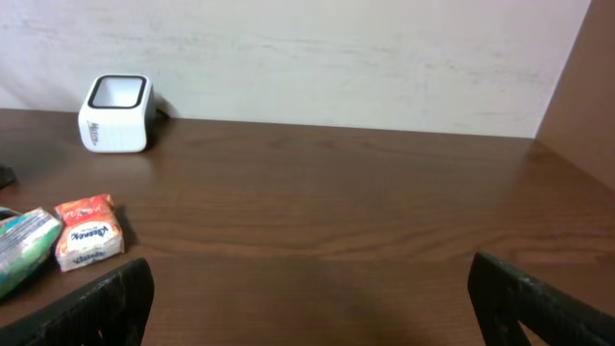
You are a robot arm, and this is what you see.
The snack bag seen at <90, 241> — left of the gripper or not?
[A] Yes [B] No
A
By how much should the gripper move forward to bring its tips level with the teal packet seen at <31, 230>?
[A] 14.2 centimeters [B] 23.2 centimeters
A
depth from camera for the snack bag seen at <90, 241>
[A] 27.9 centimeters [B] 101.9 centimeters [C] 66.2 centimeters [D] 43.0 centimeters
A
Whether the teal packet seen at <31, 230> is to the gripper's right.
[A] No [B] Yes
A
